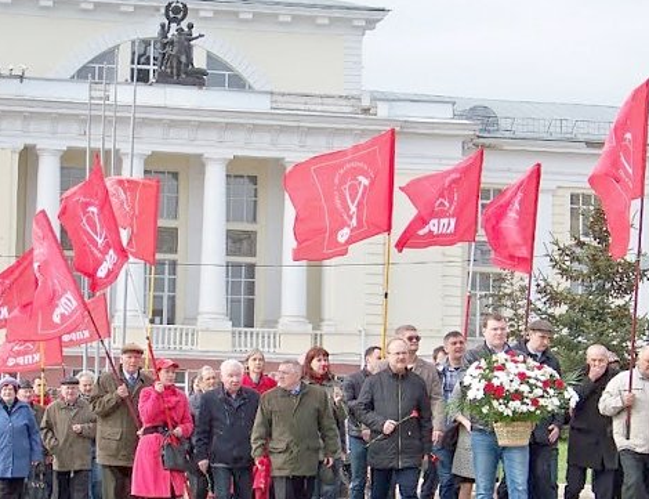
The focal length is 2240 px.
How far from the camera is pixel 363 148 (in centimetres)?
2389

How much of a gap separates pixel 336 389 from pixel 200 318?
43096 mm

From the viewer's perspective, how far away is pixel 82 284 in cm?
6234

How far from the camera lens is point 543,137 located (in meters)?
70.5

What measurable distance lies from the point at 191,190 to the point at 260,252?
2807mm

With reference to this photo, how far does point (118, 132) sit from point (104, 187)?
129 feet

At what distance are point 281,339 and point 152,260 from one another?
121 ft

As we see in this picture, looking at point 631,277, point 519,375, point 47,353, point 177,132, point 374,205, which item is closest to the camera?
point 519,375

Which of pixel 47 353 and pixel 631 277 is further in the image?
pixel 631 277

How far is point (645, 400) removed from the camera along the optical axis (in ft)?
62.7

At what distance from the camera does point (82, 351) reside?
192ft

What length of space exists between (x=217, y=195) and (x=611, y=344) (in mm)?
23318

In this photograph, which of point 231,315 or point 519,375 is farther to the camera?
point 231,315

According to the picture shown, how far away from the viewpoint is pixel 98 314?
2909 centimetres

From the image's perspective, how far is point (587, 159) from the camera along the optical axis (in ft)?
228

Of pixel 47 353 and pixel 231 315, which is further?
pixel 231 315

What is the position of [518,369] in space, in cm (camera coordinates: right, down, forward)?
(158, 98, 1829)

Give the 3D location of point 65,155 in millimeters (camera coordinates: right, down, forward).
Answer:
(-7600, -2756, 65813)

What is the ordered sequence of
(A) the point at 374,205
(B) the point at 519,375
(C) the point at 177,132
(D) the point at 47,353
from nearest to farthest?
(B) the point at 519,375
(A) the point at 374,205
(D) the point at 47,353
(C) the point at 177,132

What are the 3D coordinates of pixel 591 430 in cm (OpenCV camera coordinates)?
(236, 160, 1979)

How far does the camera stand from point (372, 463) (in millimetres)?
19126

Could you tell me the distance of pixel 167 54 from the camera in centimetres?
6523

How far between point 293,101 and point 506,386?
159ft
